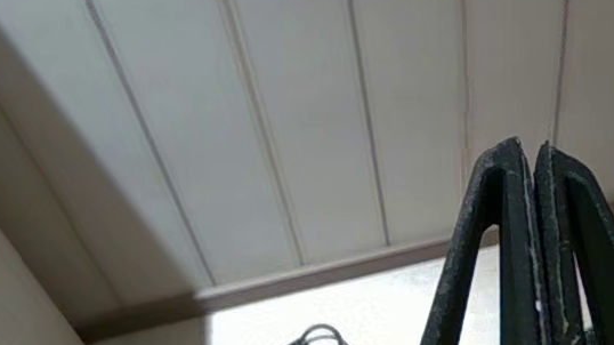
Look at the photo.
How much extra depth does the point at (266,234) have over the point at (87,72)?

17.2 cm

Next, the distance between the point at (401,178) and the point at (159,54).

31.5 cm

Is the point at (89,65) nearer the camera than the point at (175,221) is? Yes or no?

yes

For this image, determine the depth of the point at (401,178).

90.0 cm

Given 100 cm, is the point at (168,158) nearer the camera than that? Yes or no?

yes

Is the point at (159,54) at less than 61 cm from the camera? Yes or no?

no

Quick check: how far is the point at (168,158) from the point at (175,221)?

9.7 cm

